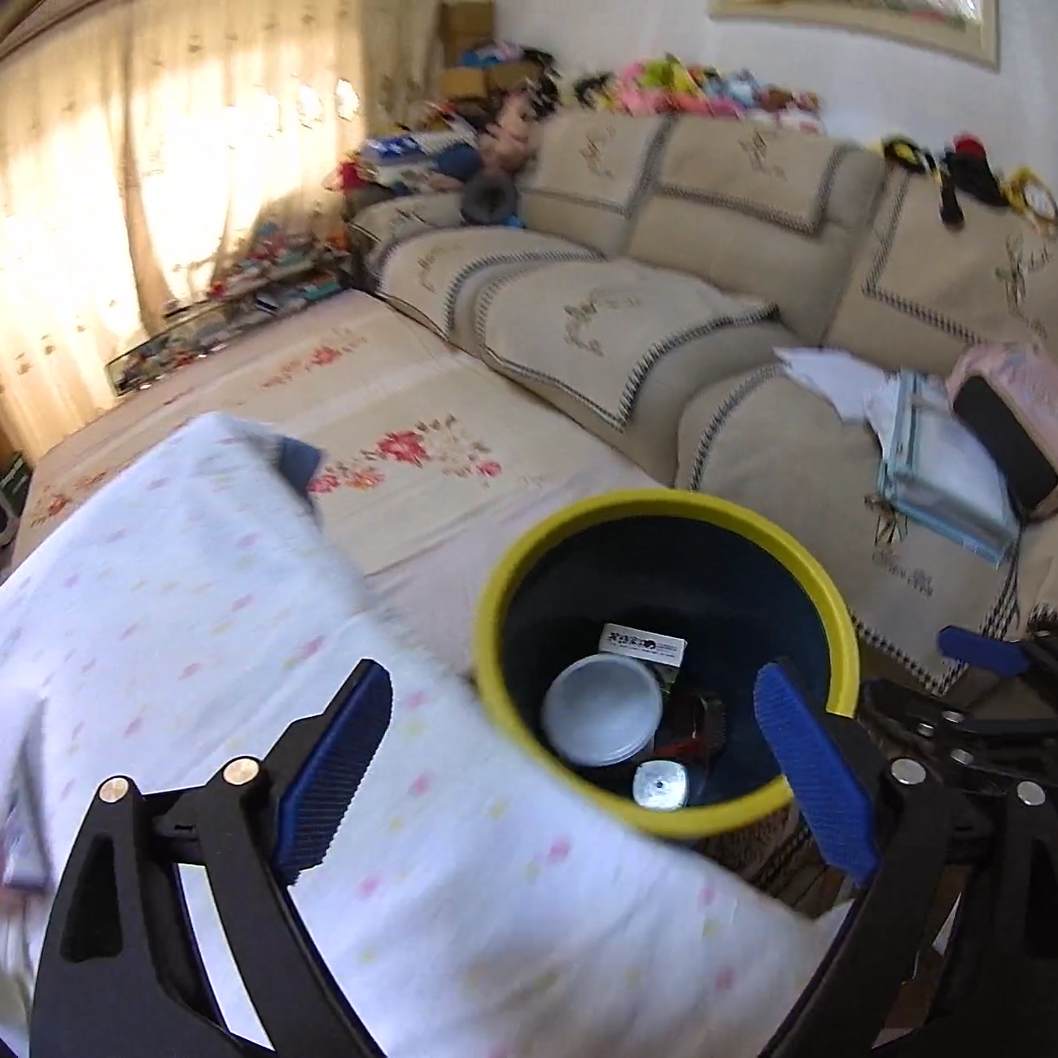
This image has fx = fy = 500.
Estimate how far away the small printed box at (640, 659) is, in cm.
42.7
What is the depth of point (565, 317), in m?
1.08
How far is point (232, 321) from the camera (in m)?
1.76
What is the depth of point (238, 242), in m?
1.81
